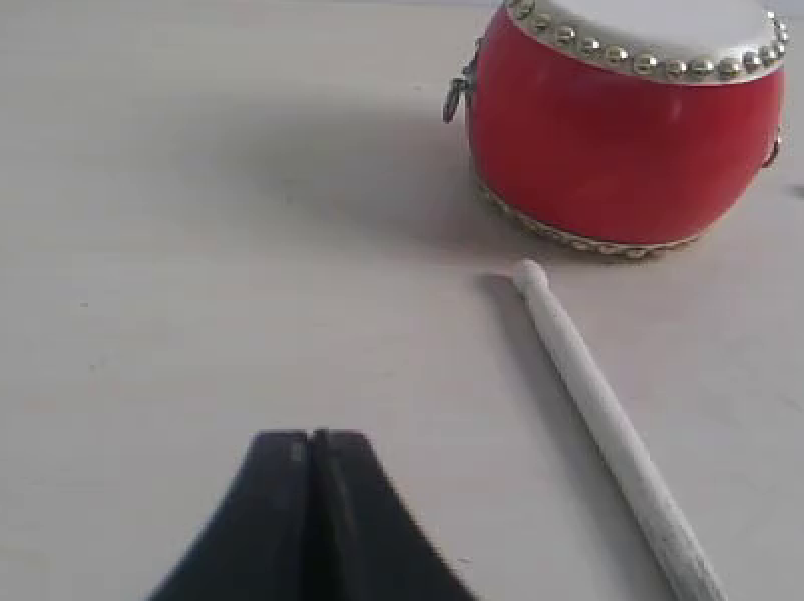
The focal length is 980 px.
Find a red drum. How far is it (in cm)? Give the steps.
Position in the image: (622, 83)
Edges: (490, 25), (752, 177)
Apparent size = sqrt((752 - 490)^2 + (177 - 25)^2) = 303 px
Real size ≈ 13.5 cm
Distance from the camera = focal length * real size / apparent size = 980 * 13.5 / 303 = 43.7 cm
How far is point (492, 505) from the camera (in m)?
0.343
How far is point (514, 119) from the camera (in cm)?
44.5
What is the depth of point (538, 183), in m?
0.454
